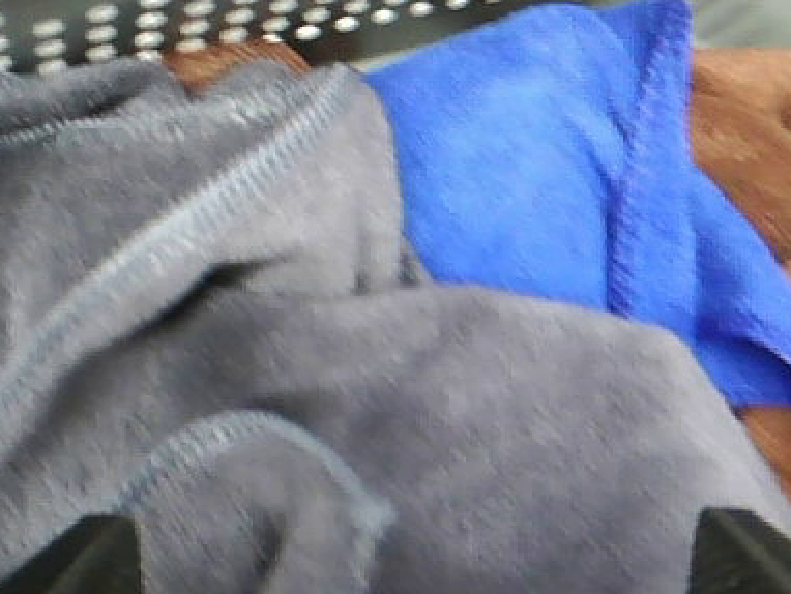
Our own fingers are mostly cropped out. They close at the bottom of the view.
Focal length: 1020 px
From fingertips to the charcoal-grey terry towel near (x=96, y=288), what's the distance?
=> 2.9 in
